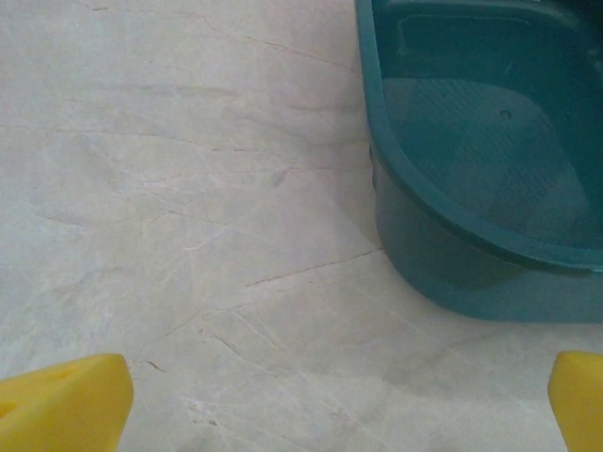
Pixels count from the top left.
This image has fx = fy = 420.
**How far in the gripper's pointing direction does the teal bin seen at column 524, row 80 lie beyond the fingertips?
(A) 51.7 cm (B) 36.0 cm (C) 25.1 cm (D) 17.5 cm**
D

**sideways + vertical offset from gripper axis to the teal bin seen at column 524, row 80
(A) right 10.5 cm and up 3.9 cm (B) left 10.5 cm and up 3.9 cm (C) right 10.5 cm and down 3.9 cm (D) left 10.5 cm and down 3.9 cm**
A

